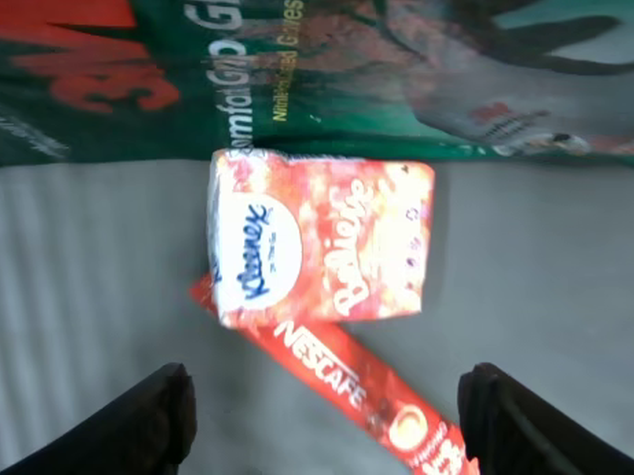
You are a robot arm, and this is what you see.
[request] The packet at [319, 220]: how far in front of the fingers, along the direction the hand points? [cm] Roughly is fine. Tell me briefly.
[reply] That'd be 6 cm.
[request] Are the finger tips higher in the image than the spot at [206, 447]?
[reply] Yes.
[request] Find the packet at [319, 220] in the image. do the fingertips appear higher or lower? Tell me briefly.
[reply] In the image, the fingertips appear lower than the packet at [319, 220].
